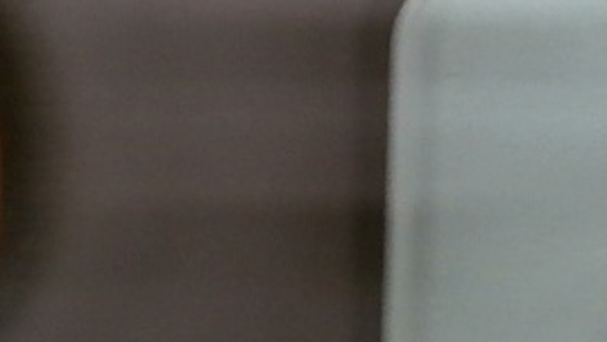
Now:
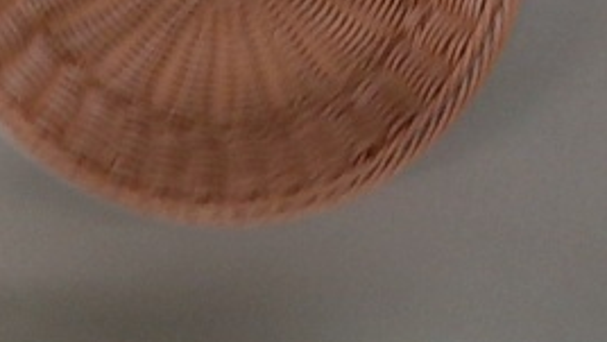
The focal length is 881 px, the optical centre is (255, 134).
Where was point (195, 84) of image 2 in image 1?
out of view
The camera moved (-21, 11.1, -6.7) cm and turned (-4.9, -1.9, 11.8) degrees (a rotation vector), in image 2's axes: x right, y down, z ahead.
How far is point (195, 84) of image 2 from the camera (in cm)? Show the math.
Same point in image 1: out of view, so can't triangulate
Depth: about 48.1 cm
